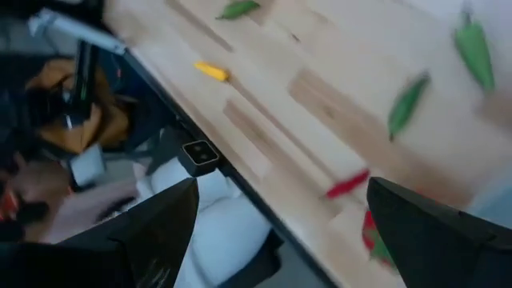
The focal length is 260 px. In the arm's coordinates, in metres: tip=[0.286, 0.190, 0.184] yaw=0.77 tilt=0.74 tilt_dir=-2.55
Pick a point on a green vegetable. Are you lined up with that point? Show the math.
Green vegetable: at (402, 111)
Spot straight below the gripper: (402, 132)
Gap right in the picture ≈ 0.002 m
Gap up in the picture ≈ 0.021 m
Picture right, in the arm's axes = (cos(yaw), sin(yaw)) = (cos(0.77), sin(0.77)) = (0.718, 0.696)
Picture up, in the arm's axes = (-sin(yaw), cos(yaw)) = (-0.696, 0.718)
Move = gap right × picture right + gap up × picture up = 0.002 × (0.718, 0.696) + 0.021 × (-0.696, 0.718) = (-0.013, 0.016) m
New position = tip + move = (0.286, 0.190) + (-0.013, 0.016) = (0.273, 0.206) m
Length of the move = √((-0.013)² + 0.016²) = 0.021 m
Lined up (within 0.02 m)? 0.021 ≥ 0.02, so no
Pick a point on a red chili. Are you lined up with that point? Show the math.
Red chili: at (347, 185)
Spot straight below the gripper: (402, 132)
Gap right in the picture ≈ -0.044 m
Gap up in the picture ≈ -0.062 m
Picture right, in the arm's axes = (cos(yaw), sin(yaw)) = (cos(0.77), sin(0.77)) = (0.718, 0.696)
Picture up, in the arm's axes = (-sin(yaw), cos(yaw)) = (-0.696, 0.718)
Move = gap right × picture right + gap up × picture up = -0.044 × (0.718, 0.696) + (-0.062) × (-0.696, 0.718) = (0.012, -0.075) m
New position = tip + move = (0.286, 0.190) + (0.012, -0.075) = (0.298, 0.115) m
Length of the move = √(0.012² + (-0.075)²) = 0.076 m
Lined up (within 0.02 m)? 0.076 ≥ 0.02, so no
